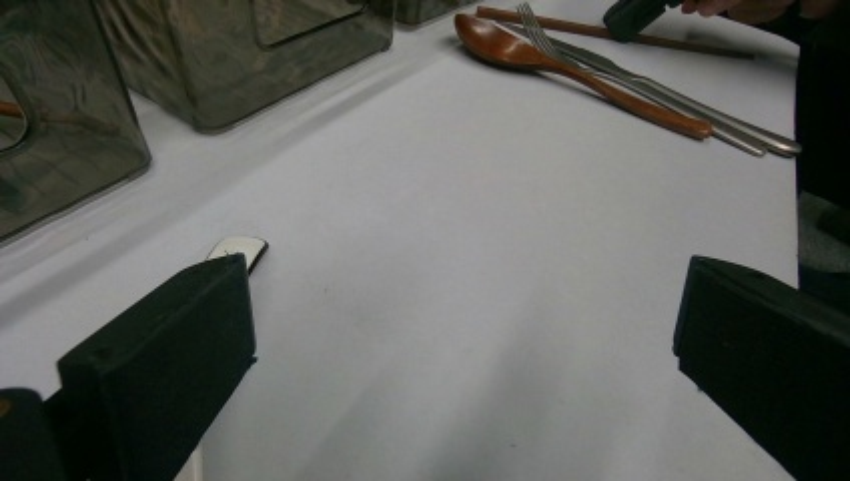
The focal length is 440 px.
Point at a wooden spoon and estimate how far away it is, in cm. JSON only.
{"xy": [498, 47], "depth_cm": 28.9}
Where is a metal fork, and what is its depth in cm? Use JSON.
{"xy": [724, 131], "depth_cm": 28.0}
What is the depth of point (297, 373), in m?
0.14
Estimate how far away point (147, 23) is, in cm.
17.6
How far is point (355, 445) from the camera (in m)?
0.13
